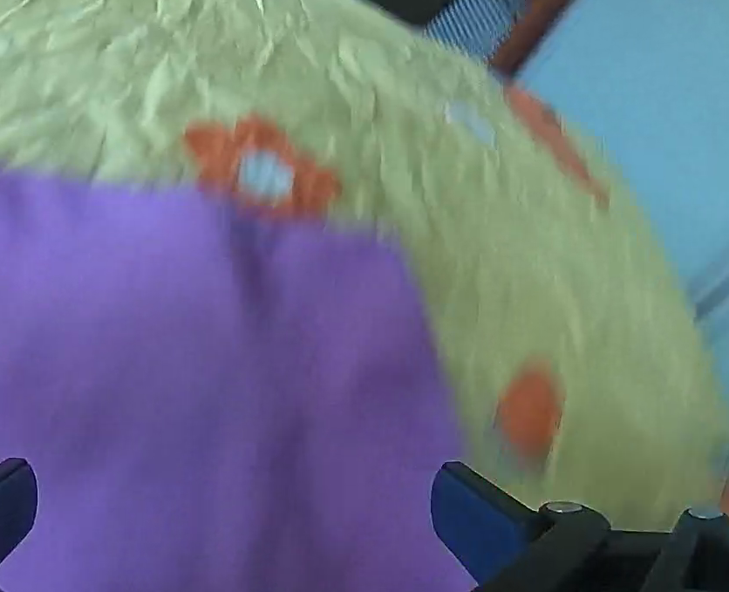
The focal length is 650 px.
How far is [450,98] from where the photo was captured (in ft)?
1.908

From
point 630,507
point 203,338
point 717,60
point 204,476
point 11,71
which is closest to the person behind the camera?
point 204,476

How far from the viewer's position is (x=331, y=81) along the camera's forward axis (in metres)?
0.479

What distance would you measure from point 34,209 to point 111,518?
0.461ft

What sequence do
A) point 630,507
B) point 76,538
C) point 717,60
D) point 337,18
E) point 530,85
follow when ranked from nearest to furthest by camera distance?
1. point 76,538
2. point 630,507
3. point 337,18
4. point 717,60
5. point 530,85

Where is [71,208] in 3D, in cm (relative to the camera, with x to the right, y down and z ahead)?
(-12.6, -3.9, 26.1)

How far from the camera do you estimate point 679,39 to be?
1050 mm

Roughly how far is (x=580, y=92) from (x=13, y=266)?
128.2 centimetres

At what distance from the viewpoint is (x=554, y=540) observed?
3.60 inches

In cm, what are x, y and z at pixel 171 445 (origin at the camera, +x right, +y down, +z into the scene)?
(-6.3, 4.9, 20.5)

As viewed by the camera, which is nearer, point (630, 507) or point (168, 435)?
point (168, 435)

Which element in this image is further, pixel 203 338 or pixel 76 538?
pixel 203 338

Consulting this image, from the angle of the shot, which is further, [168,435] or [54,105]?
[54,105]

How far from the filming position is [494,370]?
1.205 ft

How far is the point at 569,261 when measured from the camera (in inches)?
20.12

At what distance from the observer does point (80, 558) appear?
167mm

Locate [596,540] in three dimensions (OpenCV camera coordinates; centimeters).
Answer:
(3.7, 3.6, 9.0)

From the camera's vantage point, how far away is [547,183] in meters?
0.585

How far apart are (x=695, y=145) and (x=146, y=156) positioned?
96.3cm

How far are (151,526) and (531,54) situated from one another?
58.19 inches

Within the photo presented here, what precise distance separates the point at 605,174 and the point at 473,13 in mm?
1190

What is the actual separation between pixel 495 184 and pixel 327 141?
0.535ft

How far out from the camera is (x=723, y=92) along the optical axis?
93.8 cm
